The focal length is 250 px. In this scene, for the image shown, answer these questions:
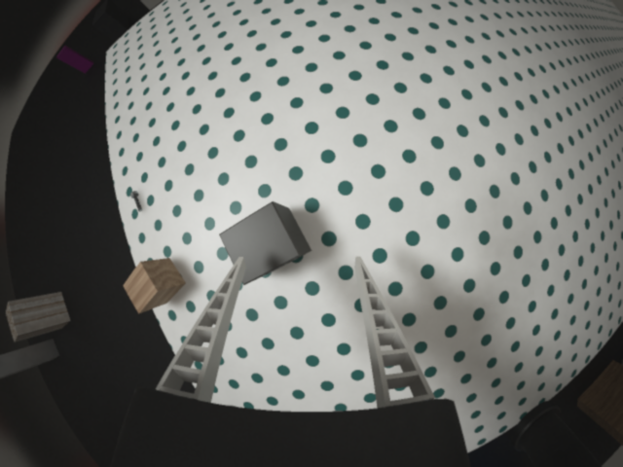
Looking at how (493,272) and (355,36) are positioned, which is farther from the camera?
(355,36)

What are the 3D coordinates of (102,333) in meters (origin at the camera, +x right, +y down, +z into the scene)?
(-1.408, 0.673, 1.146)

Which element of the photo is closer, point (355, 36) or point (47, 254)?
point (355, 36)

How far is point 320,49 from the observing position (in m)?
0.231

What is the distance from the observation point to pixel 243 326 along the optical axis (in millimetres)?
244

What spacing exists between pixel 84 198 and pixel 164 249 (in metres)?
1.669

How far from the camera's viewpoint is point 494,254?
204 millimetres

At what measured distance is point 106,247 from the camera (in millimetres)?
1117

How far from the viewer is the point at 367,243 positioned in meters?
0.225

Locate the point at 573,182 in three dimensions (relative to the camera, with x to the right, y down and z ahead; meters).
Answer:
(0.334, -0.065, 0.181)

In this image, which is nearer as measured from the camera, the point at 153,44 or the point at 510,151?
the point at 510,151

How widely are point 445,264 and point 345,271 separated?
99 mm

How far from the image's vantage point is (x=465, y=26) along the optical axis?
0.201 m

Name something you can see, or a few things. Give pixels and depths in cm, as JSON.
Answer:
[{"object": "bolt", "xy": [136, 199], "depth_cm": 26.1}, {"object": "block", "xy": [265, 240], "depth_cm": 18.4}]

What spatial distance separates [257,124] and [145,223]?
0.188m

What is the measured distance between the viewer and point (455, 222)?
0.693ft

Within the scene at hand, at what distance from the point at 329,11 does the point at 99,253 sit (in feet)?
5.455

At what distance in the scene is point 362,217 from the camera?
0.740ft
